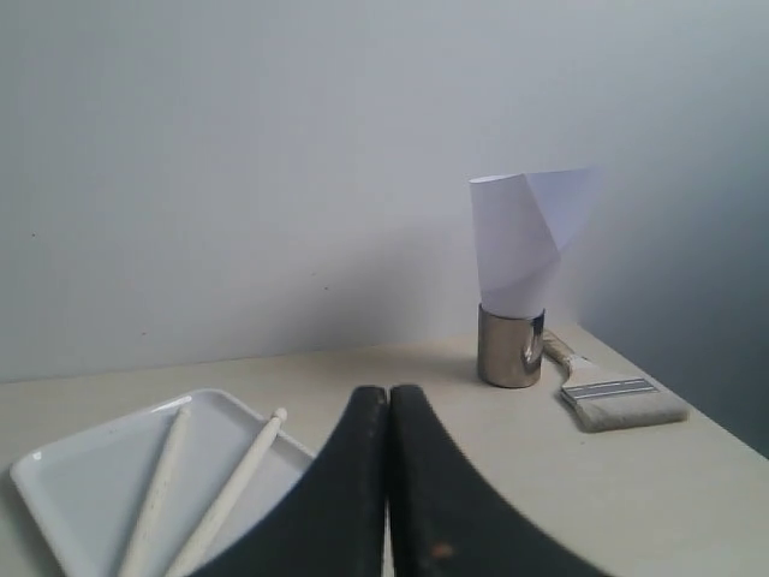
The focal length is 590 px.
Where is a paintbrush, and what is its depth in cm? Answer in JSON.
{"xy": [613, 398], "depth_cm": 58.0}
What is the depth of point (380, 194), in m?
0.664
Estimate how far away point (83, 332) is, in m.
0.655
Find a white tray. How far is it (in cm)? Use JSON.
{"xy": [66, 487], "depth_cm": 48.1}
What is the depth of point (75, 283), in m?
0.635
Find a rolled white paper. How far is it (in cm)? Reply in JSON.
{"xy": [525, 238], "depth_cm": 54.4}
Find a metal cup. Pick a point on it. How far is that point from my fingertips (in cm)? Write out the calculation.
Where the fingertips would meet: at (390, 431), depth ≈ 12.0 cm
Metal cup: at (511, 344), depth ≈ 60.9 cm
Forward = object depth - fingertip depth = 60.9 - 12.0 = 48.9 cm
Right of the fingertips ≈ 13.0 cm
Down from the fingertips ≈ 4.7 cm
Distance = sqrt(forward^2 + right^2 + down^2) = sqrt(48.9^2 + 13.0^2 + 4.7^2) = 50.8 cm
